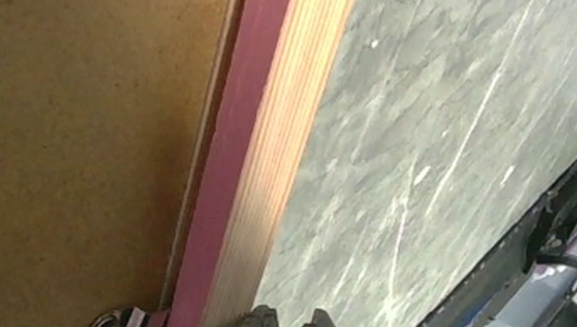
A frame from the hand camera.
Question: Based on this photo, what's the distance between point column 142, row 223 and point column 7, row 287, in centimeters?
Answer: 2.3

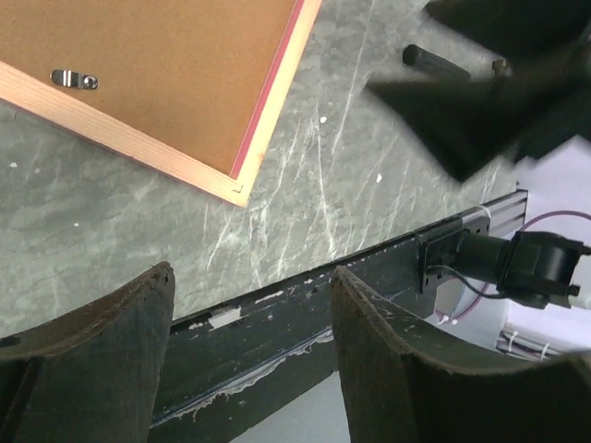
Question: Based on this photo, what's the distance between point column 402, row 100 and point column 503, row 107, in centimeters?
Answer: 5.4

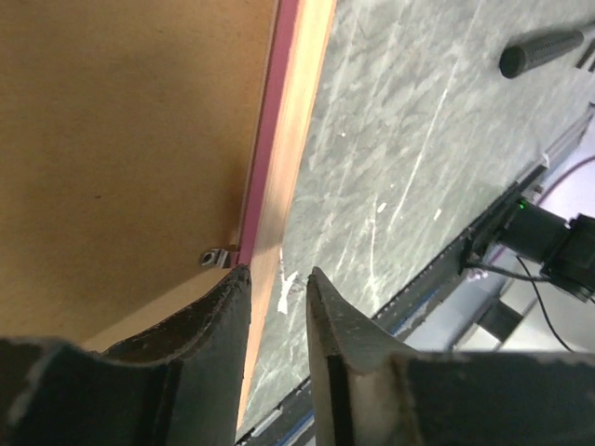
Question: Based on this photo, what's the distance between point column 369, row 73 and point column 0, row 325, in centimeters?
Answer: 16.3

